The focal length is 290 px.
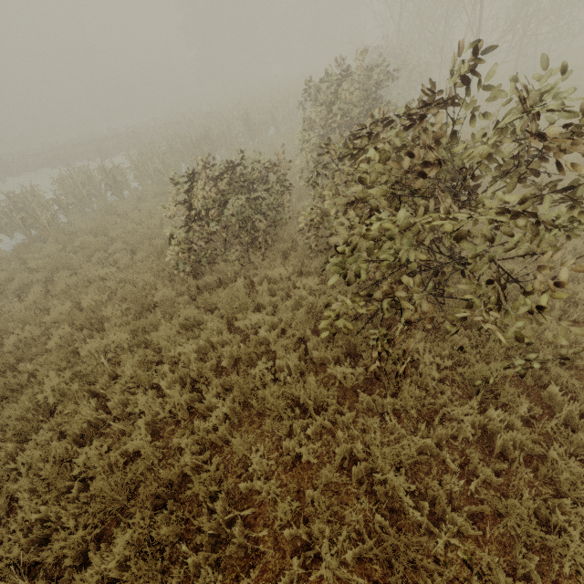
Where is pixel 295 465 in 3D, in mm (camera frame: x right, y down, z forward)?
(43, 2324, 3904)

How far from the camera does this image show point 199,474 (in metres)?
4.06

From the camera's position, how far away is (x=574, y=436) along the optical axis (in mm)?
3186

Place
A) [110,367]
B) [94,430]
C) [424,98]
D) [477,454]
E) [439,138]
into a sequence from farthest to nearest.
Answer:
[424,98], [110,367], [94,430], [477,454], [439,138]

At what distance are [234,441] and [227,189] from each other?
17.4 feet

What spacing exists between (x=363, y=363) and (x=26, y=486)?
5.13 m

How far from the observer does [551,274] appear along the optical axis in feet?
17.1

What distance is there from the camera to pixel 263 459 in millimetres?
3725

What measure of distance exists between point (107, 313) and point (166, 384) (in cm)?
258

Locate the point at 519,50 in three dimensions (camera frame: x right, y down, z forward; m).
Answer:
(12.37, -13.12, 15.87)

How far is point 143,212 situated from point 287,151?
7.36 meters

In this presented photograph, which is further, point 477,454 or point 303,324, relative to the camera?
point 303,324

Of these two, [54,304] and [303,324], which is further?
[54,304]

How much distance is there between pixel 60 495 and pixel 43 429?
5.37 feet

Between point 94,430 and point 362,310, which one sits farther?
point 94,430

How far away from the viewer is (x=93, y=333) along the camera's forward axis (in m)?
6.67

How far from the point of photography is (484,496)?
126 inches

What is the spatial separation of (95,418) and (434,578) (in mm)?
5116

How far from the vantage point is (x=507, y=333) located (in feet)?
9.59

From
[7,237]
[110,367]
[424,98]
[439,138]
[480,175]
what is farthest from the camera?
[424,98]

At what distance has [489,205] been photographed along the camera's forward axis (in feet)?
10.7
